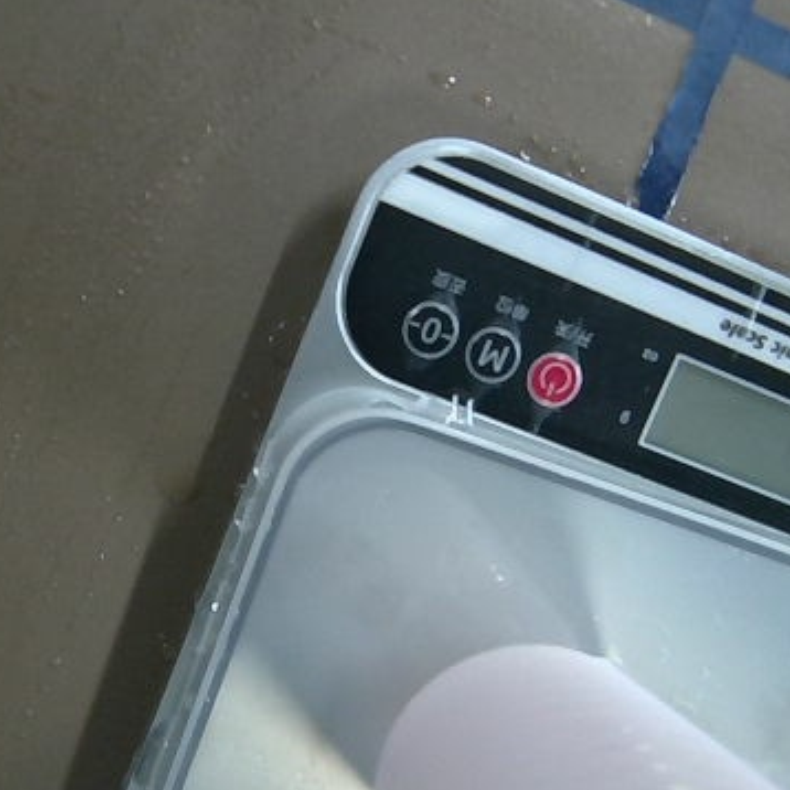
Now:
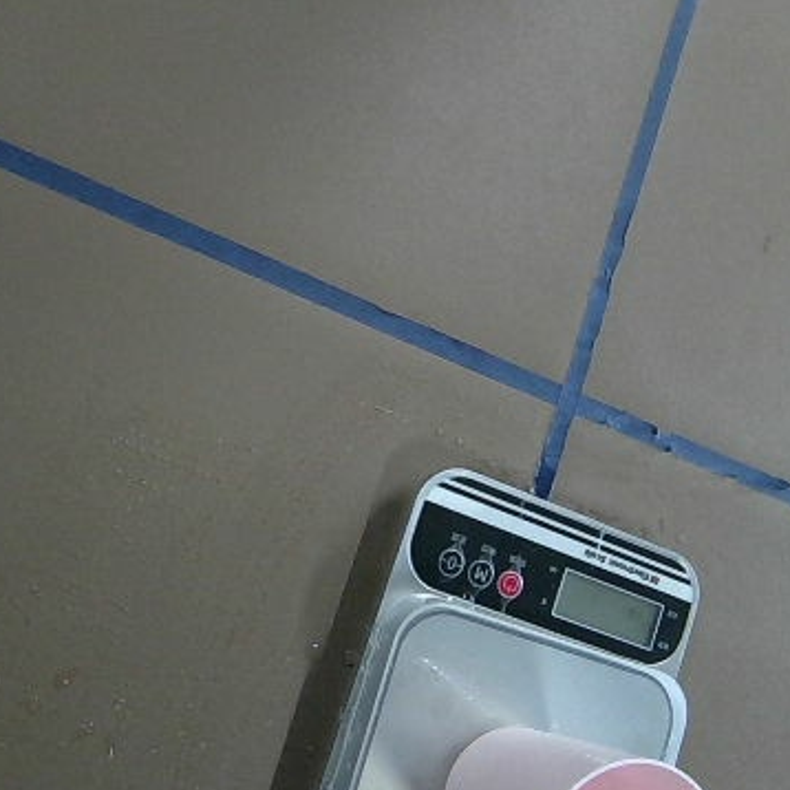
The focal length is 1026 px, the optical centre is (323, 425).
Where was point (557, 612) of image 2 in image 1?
[650, 439]
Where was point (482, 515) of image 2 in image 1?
[503, 238]
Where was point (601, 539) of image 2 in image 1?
[759, 301]
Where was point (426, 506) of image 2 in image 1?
[382, 212]
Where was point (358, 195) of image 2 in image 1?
out of view
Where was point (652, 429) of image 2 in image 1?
out of view
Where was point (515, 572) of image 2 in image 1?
[566, 356]
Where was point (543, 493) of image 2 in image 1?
[654, 208]
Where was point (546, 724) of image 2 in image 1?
[596, 649]
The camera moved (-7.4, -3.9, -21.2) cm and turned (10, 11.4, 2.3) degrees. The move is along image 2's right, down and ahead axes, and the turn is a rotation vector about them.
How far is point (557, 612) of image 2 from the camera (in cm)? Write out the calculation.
In image 1: (650, 439)
Lens distortion: small
Corrected for the turn = (650, 439) rotated by (-10, -11.4, -2.3) degrees = (443, 608)
Shift in x = 443 - 557 = -114 px
Pixels from centre = 443 - 323 = 120 px
Depth = (focal length * move right - pixels from centre * move ahead) / shift = (1026 * (-7.4) - 120 * (-21.2)) / (-114) = (-7592.4 - (-2544)) / (-114) = -5048.4 / (-114) = 44.3 cm
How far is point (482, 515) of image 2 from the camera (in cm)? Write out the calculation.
In image 1: (503, 238)
Lens distortion: small
Corrected for the turn = (503, 238) rotated by (-10, -11.4, -2.3) degrees = (292, 418)
Shift in x = 292 - 482 = -190 px
Pixels from centre = 292 - 323 = -31 px
Depth = (focal length * move right - pixels from centre * move ahead) / shift = (1026 * (-7.4) - (-31) * (-21.2)) / (-190) = (-7592.4 - 657.2) / (-190) = -8249.6 / (-190) = 43.4 cm
